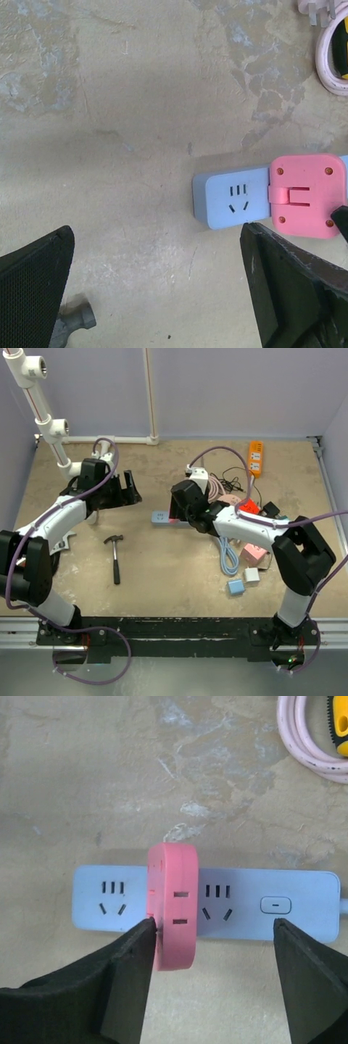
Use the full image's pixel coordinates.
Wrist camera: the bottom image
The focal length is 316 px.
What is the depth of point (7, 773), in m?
0.251
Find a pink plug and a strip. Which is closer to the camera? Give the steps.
Pink plug: pixel (172, 906), depth ~ 14.8 cm
Strip: pixel (268, 906), depth ~ 19.2 cm
Compare the depths: 14.8 < 19.2
Closer to the camera: pink plug
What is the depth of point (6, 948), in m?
0.248
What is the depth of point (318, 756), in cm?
20.8
